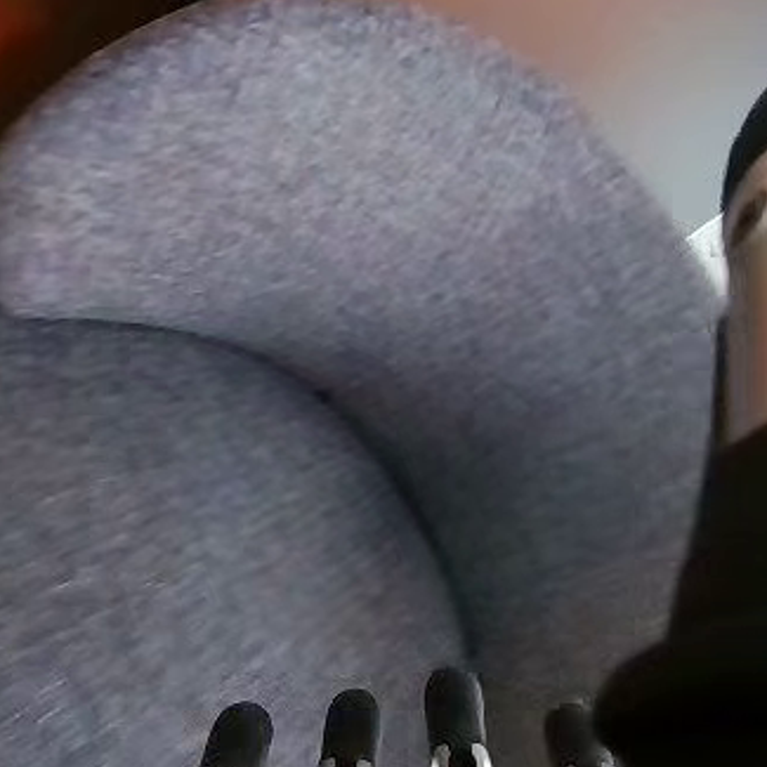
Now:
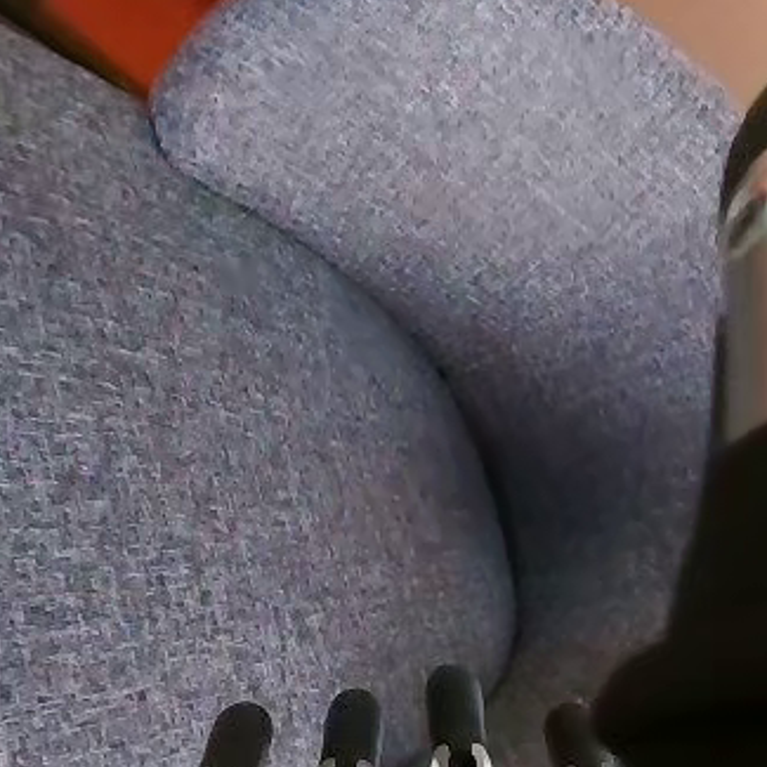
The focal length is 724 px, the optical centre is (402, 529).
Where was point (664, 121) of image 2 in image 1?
[492, 116]
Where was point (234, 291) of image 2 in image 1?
[130, 439]
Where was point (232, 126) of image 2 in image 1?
[64, 259]
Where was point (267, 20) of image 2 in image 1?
[77, 146]
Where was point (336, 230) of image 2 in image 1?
[192, 310]
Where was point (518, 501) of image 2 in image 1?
[431, 502]
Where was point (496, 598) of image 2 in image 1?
[444, 609]
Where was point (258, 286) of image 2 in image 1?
[146, 416]
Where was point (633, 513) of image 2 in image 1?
[543, 494]
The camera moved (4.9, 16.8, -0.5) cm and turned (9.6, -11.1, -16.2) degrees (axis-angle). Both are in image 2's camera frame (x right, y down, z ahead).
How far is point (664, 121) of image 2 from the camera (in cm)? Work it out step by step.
Same point in image 1: (492, 116)
Lens distortion: small
Without the rotation = (492, 116) rotated by (-9.6, 11.1, 16.2) degrees = (721, 304)
Parallax in y = 304 - 121 = 183 px
Pixels from centre = 304 - 529 = -225 px
Depth = (focal length · move down - pixels from centre · move ahead) / parallax = (724 · 16.8 - (-225) · (-0.5)) / 183 = (12163.2 - 112.5) / 183 = 12050.7 / 183 = 65.9 cm
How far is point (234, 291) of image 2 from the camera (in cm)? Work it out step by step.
Same point in image 1: (130, 439)
Lens distortion: small
Without the rotation = (130, 439) rotated by (-9.6, 11.1, 16.2) degrees = (299, 512)
Parallax in y = 512 - 291 = 221 px
Pixels from centre = 512 - 529 = -17 px
Depth = (focal length · move down - pixels from centre · move ahead) / parallax = (724 · 16.8 - (-17) · (-0.5)) / 221 = (12163.2 - 8.5) / 221 = 12154.7 / 221 = 55.0 cm
